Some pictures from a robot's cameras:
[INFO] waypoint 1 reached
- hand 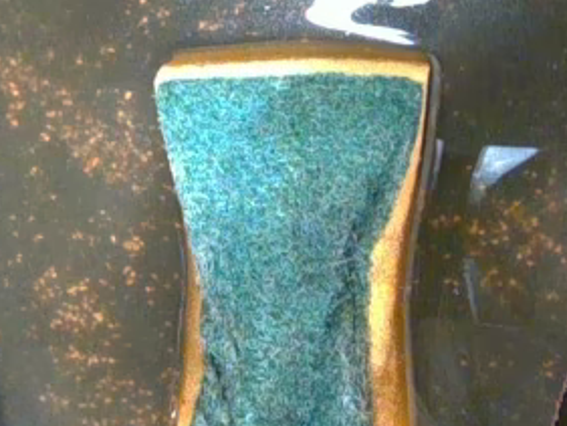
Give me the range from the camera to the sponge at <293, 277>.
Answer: 12.8 cm
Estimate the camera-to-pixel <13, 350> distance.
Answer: 17.2 cm
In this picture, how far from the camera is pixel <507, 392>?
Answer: 15.8 cm
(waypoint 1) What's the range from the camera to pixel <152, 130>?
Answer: 15.5 cm
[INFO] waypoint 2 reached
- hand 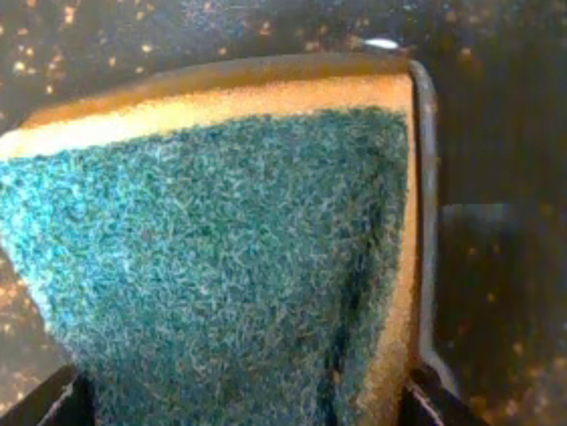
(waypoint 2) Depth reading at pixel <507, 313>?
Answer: 9.9 cm
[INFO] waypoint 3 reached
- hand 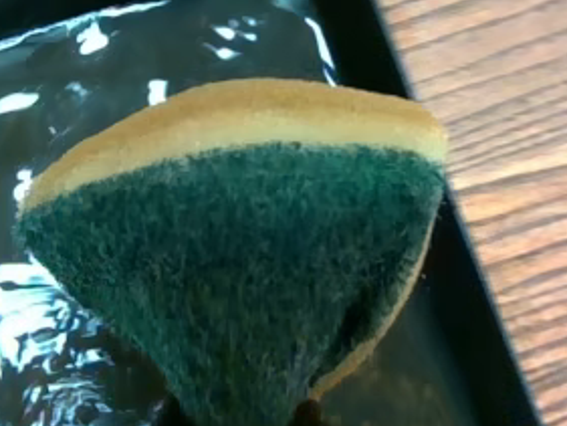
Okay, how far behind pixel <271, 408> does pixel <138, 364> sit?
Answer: 13.3 cm
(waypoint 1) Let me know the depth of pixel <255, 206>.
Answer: 12.6 cm
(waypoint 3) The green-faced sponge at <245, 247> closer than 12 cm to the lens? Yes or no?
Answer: Yes
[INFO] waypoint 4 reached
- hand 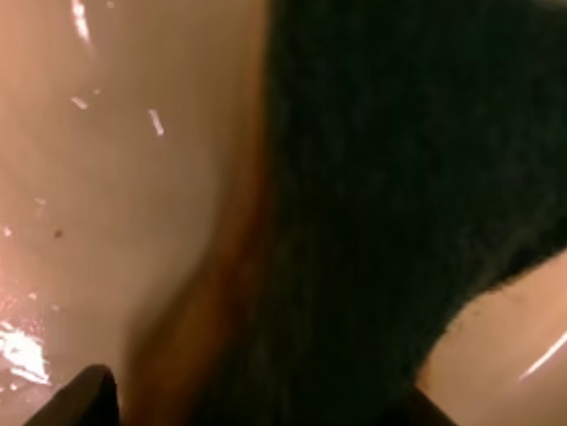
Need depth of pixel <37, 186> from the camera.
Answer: 9.7 cm
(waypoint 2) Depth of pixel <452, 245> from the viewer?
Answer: 9.7 cm
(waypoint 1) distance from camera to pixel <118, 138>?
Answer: 15.6 cm
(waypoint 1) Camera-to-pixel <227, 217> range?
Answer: 12.8 cm
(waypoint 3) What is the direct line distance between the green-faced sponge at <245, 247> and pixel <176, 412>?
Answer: 2.2 cm
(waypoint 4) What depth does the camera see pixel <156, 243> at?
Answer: 10.0 cm
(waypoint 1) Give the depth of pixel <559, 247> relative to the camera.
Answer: 14.9 cm
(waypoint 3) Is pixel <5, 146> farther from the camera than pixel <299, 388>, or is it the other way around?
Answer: Pixel <5, 146>
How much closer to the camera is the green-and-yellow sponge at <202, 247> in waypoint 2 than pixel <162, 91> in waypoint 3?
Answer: 13.4 cm
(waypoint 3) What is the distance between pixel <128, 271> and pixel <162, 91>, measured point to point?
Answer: 15.0 cm
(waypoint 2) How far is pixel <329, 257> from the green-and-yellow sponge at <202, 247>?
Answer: 1.6 cm
